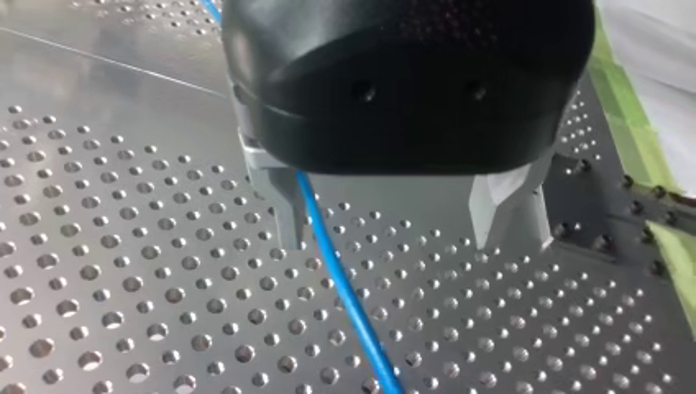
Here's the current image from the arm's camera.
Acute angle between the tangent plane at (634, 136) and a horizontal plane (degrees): 0
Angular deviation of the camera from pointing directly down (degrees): 46
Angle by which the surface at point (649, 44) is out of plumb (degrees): 89
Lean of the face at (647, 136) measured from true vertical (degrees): 90
